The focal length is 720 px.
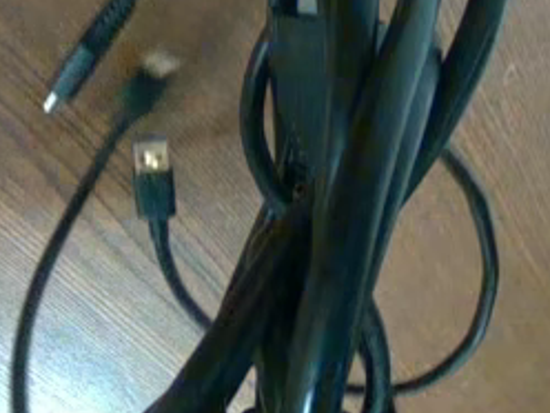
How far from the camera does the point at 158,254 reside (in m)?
0.34

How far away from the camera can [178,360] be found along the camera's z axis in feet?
1.23

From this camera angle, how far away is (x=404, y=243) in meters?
0.41

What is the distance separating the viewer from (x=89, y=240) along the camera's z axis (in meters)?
0.33

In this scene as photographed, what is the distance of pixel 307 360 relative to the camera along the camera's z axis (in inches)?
3.08

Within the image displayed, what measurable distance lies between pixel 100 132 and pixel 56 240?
5.2cm

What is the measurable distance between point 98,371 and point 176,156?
11.4 cm

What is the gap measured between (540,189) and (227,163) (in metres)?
0.22

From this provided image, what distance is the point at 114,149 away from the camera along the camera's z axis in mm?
315

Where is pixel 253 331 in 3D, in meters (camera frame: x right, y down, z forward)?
(-0.003, 0.016, 0.091)

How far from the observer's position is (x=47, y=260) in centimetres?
32.1

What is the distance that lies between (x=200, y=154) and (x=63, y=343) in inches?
4.27

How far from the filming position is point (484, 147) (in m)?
0.41

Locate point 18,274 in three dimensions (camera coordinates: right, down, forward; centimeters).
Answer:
(-11.0, 2.9, 31.8)

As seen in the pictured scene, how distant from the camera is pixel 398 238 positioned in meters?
0.41

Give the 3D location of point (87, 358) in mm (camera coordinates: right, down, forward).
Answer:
(-89, 73, 350)
